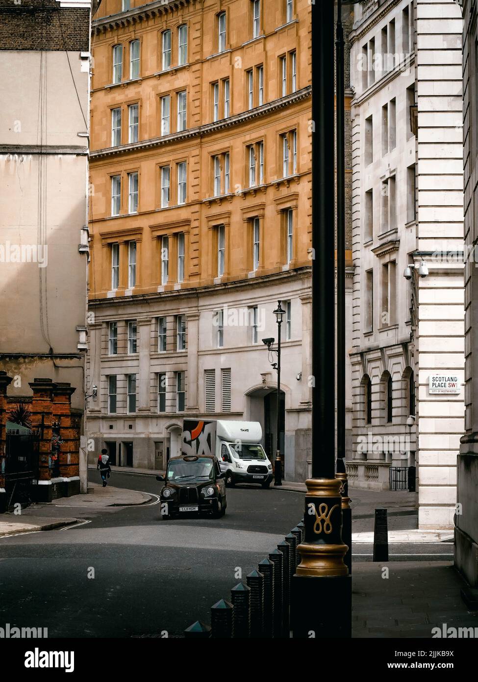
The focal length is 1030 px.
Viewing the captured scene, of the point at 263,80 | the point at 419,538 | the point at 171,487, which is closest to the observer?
the point at 419,538

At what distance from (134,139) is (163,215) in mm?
6020

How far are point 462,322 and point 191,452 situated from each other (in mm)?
28279

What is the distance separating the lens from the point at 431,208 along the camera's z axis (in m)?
23.0

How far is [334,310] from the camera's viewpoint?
7332mm

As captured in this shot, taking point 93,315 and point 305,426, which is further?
point 93,315

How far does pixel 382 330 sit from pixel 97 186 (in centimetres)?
2848

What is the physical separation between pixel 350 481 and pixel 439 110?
89.5 ft

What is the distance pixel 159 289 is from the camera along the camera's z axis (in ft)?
213

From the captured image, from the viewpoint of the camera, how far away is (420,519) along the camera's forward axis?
22688mm

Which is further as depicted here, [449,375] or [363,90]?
[363,90]

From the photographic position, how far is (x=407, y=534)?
2192 cm

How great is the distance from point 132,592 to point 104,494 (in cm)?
2515

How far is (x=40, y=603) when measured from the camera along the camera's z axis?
1175 centimetres

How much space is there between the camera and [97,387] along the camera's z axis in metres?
67.6

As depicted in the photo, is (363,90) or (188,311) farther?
(188,311)

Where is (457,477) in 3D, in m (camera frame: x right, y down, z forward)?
(3.20, 2.00, 15.11)

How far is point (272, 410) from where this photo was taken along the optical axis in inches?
2330

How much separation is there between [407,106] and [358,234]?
7.92m

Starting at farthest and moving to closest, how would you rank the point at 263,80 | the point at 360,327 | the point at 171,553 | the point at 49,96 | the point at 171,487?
the point at 263,80, the point at 360,327, the point at 49,96, the point at 171,487, the point at 171,553

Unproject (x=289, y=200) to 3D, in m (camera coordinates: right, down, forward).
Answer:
(2.76, -7.73, 57.09)

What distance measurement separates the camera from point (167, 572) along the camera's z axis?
1509cm

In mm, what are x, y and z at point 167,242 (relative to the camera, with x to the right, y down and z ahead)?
(-4540, -6234, 65562)
